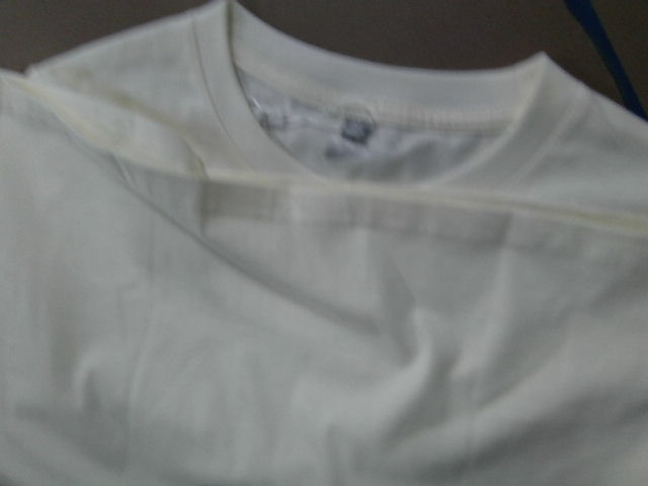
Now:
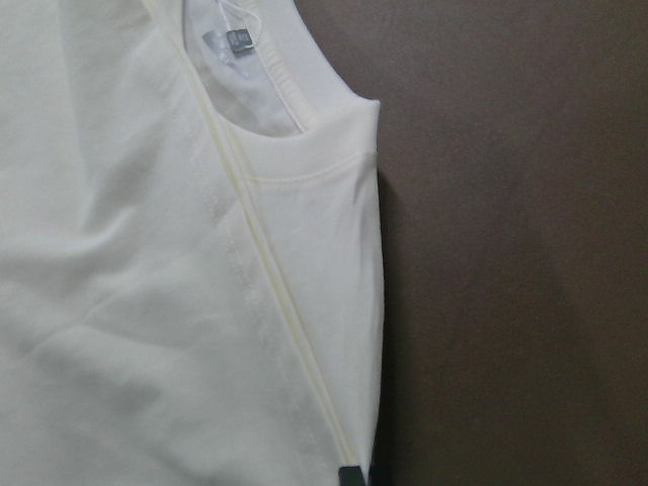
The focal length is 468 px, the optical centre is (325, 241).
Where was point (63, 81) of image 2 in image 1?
out of view
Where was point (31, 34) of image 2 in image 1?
out of view
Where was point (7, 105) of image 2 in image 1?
out of view
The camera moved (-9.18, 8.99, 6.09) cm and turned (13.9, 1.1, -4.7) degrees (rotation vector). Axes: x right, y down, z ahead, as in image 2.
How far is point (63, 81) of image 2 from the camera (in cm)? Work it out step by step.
In image 1: out of view, so can't triangulate
Depth ≈ 26.7 cm
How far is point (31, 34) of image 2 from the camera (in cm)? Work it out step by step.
In image 1: out of view, so can't triangulate
Depth ≈ 27.8 cm
